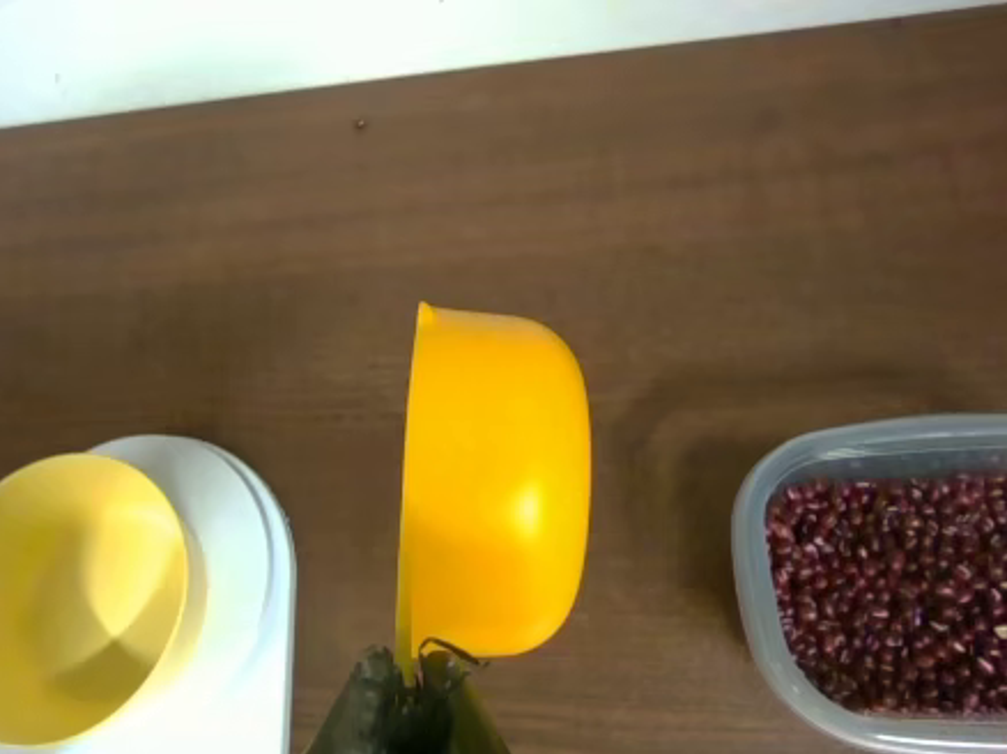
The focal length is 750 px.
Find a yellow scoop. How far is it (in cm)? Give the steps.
Pixel: (497, 451)
Opposite edges: (402, 489), (586, 497)
Size in the image = √((586 - 402)² + (497 - 489)²) = 184 px
Physical size ≈ 2.6 cm
Depth = focal length · physical size / size in the image = 750 · 2.6 / 184 = 10.6 cm
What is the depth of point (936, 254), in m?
0.39
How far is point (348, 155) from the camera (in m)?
0.48
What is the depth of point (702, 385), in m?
0.38
